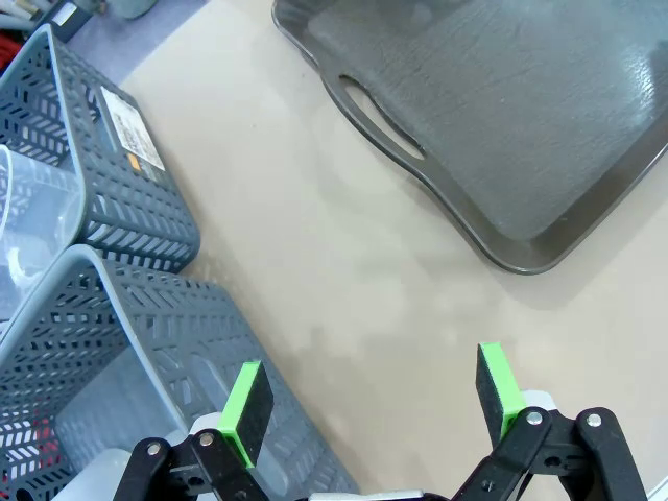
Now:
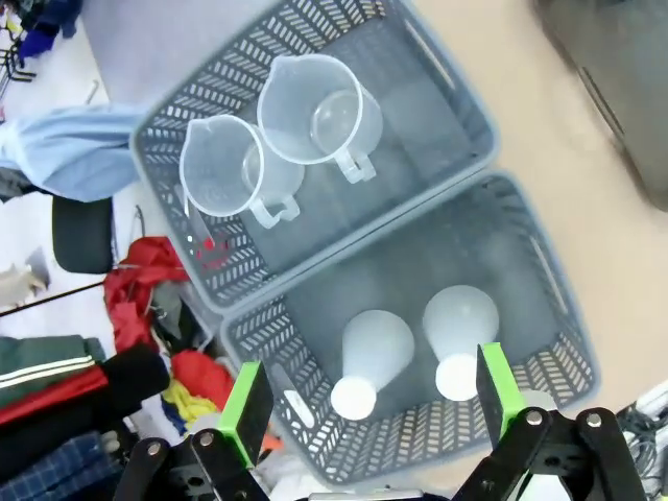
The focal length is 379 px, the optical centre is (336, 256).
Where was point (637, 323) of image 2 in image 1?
hidden
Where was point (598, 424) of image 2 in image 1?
on the gripper
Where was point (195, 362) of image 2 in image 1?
hidden
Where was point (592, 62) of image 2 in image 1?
[371, 70]
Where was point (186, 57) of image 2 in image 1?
hidden
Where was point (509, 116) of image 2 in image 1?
[247, 180]
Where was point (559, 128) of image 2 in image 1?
[320, 181]
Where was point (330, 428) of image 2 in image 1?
out of view
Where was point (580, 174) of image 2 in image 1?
[361, 245]
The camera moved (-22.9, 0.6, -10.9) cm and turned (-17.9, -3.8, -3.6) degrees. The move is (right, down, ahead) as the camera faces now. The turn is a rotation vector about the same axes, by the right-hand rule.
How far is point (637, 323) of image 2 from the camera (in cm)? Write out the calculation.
Match in image 1: hidden, so can't triangulate
Depth by eye ≈ 34.8 cm
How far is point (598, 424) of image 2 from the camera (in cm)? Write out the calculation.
Match in image 1: it moves with the camera, so can't triangulate
Depth by eye ≈ 8.0 cm
